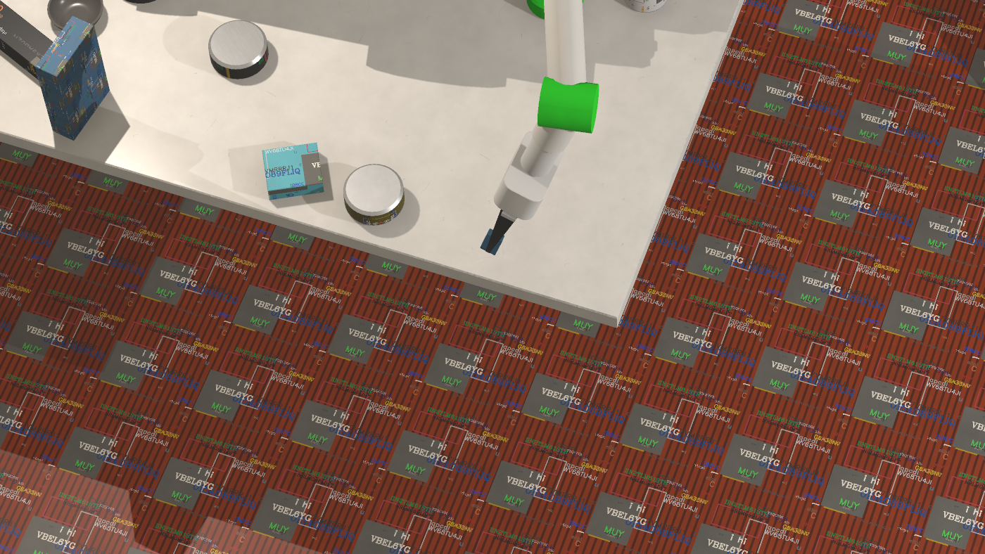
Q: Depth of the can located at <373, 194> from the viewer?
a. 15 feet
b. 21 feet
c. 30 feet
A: a.
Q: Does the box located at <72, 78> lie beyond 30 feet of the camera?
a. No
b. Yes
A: a.
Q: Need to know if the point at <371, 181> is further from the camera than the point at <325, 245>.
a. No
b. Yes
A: a.
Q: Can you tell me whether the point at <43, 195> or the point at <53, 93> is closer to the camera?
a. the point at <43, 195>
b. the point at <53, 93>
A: b.
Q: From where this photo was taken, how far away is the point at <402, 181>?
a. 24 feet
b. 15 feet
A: b.
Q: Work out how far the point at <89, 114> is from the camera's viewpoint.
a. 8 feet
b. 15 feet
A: b.
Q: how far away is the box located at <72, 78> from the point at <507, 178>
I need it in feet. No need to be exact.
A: 2 feet
